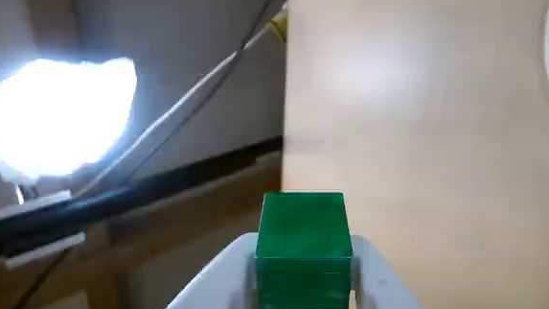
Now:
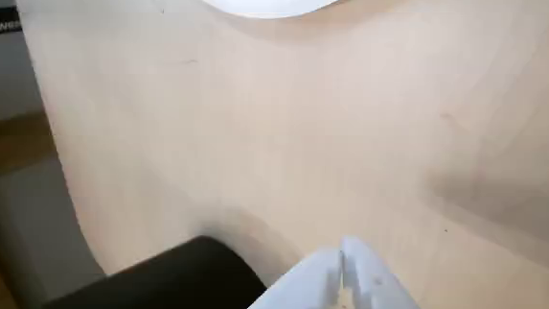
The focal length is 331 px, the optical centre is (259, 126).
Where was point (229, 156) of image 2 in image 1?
out of view
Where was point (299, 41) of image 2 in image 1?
out of view
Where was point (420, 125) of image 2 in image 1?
out of view
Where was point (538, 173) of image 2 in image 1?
out of view
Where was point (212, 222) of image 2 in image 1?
out of view
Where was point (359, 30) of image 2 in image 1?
out of view
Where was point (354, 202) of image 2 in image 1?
out of view
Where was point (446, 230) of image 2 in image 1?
out of view
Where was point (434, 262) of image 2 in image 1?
out of view
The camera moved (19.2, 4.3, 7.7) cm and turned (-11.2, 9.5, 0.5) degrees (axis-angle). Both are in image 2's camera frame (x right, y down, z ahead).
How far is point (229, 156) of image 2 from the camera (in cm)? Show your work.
Same point in image 1: out of view, so can't triangulate
Estimated depth: about 14.3 cm
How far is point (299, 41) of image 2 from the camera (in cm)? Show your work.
Same point in image 1: out of view, so can't triangulate
Estimated depth: about 9.8 cm
